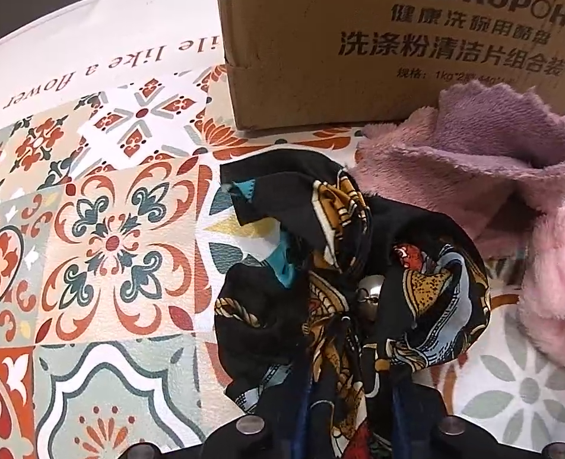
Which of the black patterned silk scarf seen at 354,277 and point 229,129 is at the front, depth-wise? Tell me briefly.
The black patterned silk scarf seen at 354,277.
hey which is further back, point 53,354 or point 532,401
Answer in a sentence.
The more distant is point 53,354.
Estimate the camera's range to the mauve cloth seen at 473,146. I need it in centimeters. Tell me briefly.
Approximately 12.5cm.
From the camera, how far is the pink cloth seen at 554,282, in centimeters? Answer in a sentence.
The pink cloth seen at 554,282 sits about 10.8cm away.
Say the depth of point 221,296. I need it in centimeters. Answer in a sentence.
Its depth is about 12.5cm.
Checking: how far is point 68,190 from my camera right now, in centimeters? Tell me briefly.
Close to 19.2cm.
